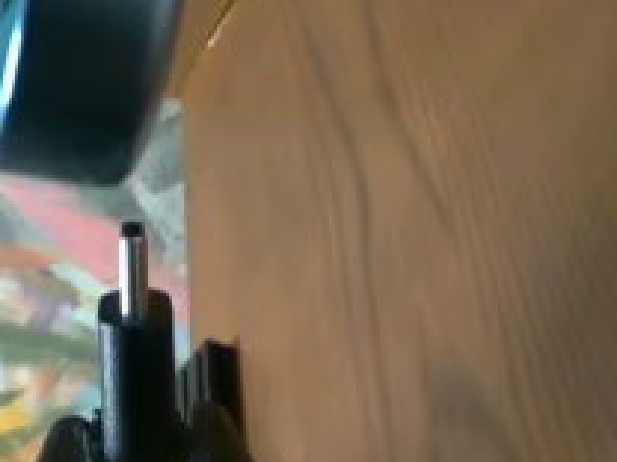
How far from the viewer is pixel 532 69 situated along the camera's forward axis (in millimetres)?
468

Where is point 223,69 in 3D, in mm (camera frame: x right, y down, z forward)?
(-75, -141, 837)

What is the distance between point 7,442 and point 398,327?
1.004 m

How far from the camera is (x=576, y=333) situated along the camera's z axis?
398 millimetres

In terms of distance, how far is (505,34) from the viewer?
0.495 meters

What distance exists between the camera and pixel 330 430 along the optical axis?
1.708 ft

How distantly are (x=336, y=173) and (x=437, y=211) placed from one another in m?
0.116

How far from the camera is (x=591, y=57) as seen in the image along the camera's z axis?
1.432ft

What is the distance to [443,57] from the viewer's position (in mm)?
536

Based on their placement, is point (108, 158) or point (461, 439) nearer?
point (108, 158)

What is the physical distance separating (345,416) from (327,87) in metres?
0.230

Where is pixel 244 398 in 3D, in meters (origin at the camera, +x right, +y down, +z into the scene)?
(-0.042, 0.103, 0.614)

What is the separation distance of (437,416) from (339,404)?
0.081m

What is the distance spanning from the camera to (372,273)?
0.532 m

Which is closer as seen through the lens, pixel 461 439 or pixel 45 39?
pixel 45 39

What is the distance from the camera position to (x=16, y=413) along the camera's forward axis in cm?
130.2

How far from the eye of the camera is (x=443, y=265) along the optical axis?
481 mm

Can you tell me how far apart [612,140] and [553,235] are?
1.76 inches

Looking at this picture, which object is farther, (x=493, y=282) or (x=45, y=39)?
(x=493, y=282)

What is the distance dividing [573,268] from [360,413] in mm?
144

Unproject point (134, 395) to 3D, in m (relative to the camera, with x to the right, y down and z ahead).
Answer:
(-0.016, 0.015, 0.089)
